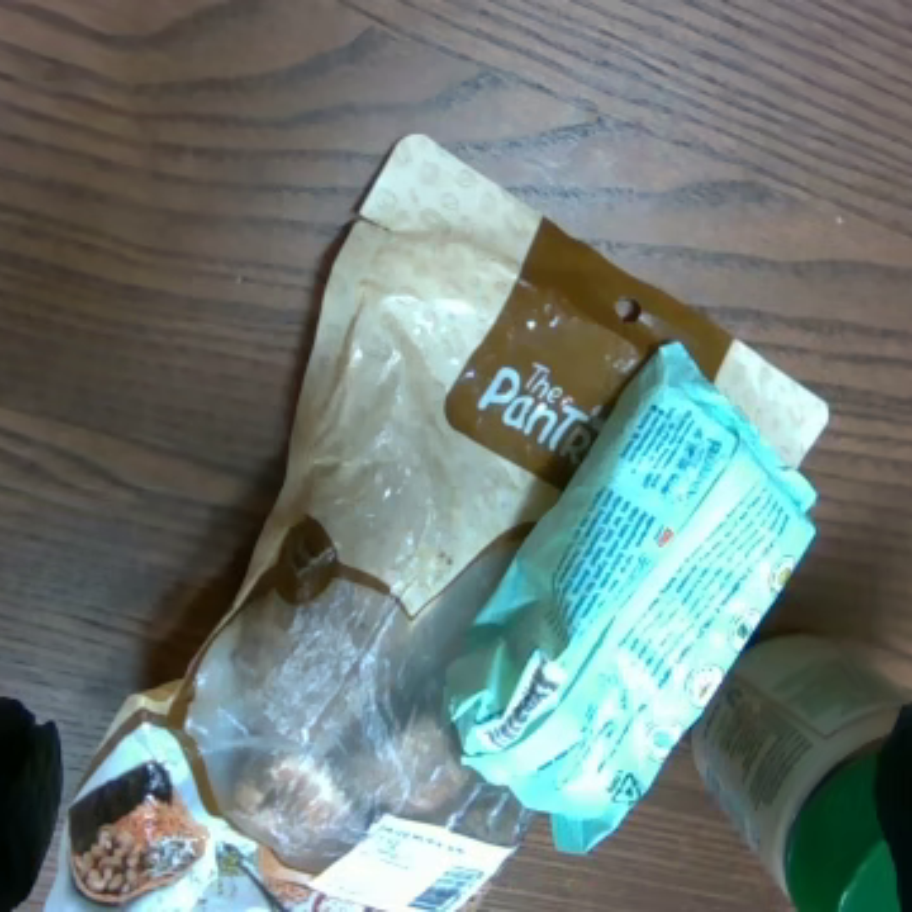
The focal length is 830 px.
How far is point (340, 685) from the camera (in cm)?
21.5
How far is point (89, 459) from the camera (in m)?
0.224
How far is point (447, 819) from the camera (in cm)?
23.4
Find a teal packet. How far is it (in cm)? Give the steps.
Location: (619, 619)
Edges: (507, 787), (748, 421)
Apparent span = √((748 - 507)² + (787 - 421)²) = 438 px
True span ≈ 11.7 cm
Depth = focal length × true span / apparent span = 830 × 11.7 / 438 = 22.2 cm
